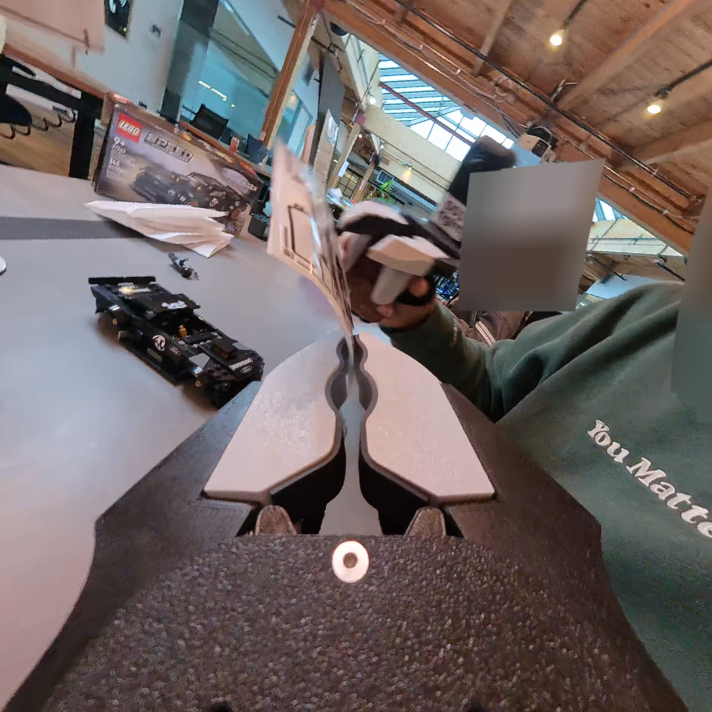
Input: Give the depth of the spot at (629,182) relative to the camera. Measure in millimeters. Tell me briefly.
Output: About 4159 mm from the camera.
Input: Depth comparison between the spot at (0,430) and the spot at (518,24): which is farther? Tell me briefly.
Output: The spot at (518,24) is deeper.
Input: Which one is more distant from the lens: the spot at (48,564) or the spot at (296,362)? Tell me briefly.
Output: The spot at (48,564), by depth.
